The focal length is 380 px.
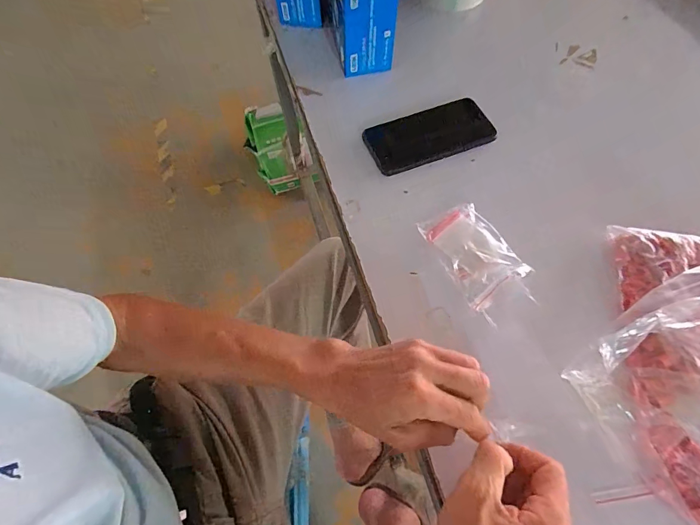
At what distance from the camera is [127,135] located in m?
1.47

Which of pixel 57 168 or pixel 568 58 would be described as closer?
pixel 568 58

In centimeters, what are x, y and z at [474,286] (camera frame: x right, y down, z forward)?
(12.8, 2.5, 39.5)

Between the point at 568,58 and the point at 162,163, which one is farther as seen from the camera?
the point at 162,163

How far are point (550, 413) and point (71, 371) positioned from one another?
0.42 meters

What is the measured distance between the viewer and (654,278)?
1.252 feet

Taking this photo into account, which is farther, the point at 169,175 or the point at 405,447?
the point at 169,175

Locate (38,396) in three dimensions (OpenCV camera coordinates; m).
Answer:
(-0.230, 0.099, 0.274)

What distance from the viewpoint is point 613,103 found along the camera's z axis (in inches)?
23.26

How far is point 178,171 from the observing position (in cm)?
157.0

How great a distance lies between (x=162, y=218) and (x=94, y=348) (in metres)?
1.39

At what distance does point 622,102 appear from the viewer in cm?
59.2

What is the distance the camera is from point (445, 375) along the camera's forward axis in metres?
0.29

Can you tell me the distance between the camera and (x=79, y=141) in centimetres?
136.7

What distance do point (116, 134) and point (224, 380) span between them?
149.8 centimetres

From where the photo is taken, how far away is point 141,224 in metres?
1.57

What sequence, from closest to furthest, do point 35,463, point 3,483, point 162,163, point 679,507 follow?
point 3,483, point 35,463, point 679,507, point 162,163

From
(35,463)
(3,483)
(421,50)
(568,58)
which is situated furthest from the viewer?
(421,50)

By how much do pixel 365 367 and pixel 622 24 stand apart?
69.0cm

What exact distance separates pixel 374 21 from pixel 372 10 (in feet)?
0.06

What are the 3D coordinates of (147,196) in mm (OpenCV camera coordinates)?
(-829, -268, 1530)

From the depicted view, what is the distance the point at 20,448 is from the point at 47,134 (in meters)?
1.43

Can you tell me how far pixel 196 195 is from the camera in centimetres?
155.2
